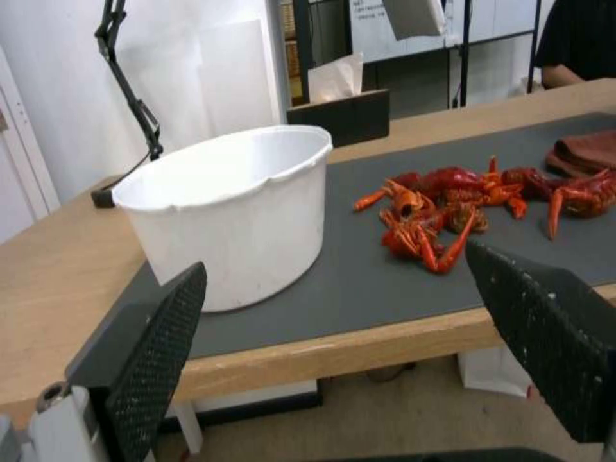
[request] What's the depth to the white container at (231, 205)? Use a full sentence.
[reply] The image puts the white container at (231, 205) at a depth of 26.4 cm.
[request] is pixel (357, 146) behind pixel (211, 353) depth-wise
[reply] Yes
[request] Is pixel (159, 262) farther from the camera than pixel (210, 65)?
[reply] No
[request] How far is the white container at (231, 205) away from pixel (496, 198)? Use a full sentence.
[reply] The distance from the white container at (231, 205) to pixel (496, 198) is 31.0 cm.
[request] Can you tell how far pixel (186, 417) is from the camera? Use a full sentence.
[reply] Relative to the camera, pixel (186, 417) sits at a depth of 103.7 cm.
[request] Which of the two, pixel (496, 198) or pixel (435, 74), is further from the camera? Use a full sentence.
[reply] Of the two, pixel (496, 198) and pixel (435, 74), the farther is pixel (435, 74).
